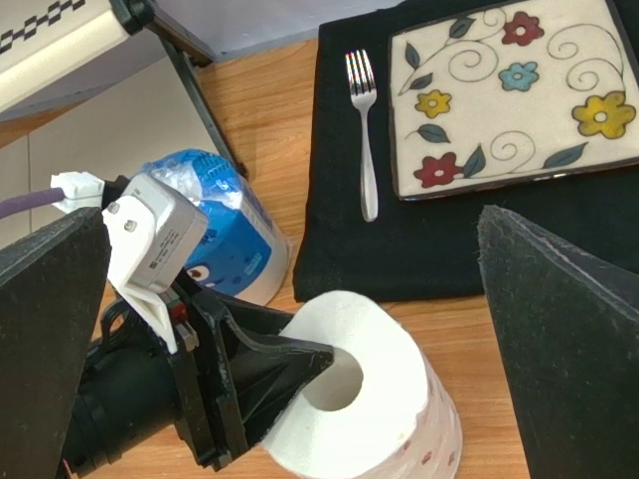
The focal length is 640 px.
* **the bare white roll at pixel (365, 435) depth (from camera):** 0.347 meters
* **the bare white roll at pixel (365, 435) sideways distance from gripper:** Right by 0.040 meters
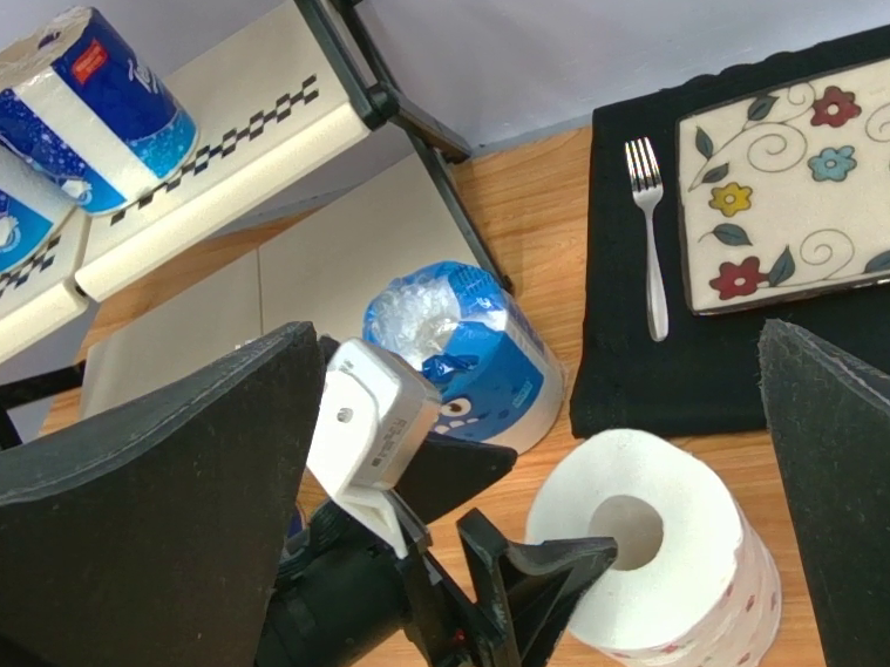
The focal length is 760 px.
* **the bare white roll at pixel (677, 614) depth (from camera):** 0.340 meters
* **the bare white roll at pixel (677, 614) sideways distance from gripper:** Right by 0.062 meters
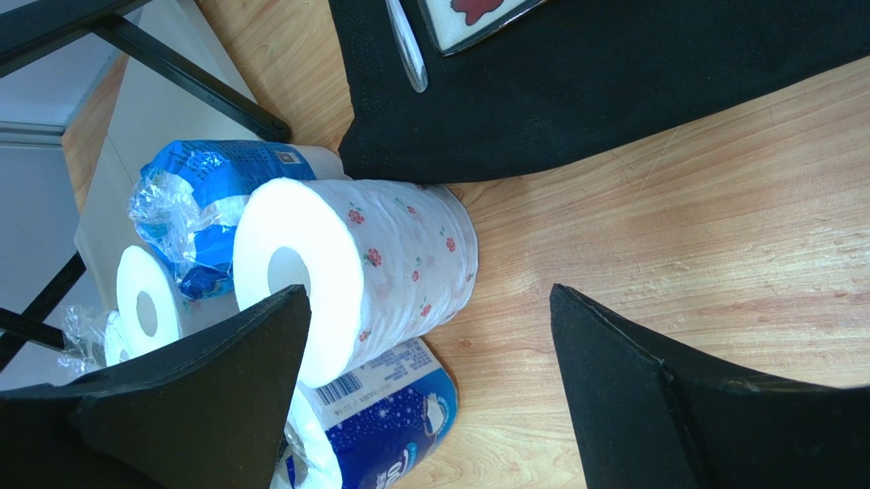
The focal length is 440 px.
* **the flower-patterned roll at pixel (370, 240) depth (from camera):** 0.214 meters
* **the flower-patterned roll at pixel (370, 240) sideways distance from gripper:** Left by 0.028 meters
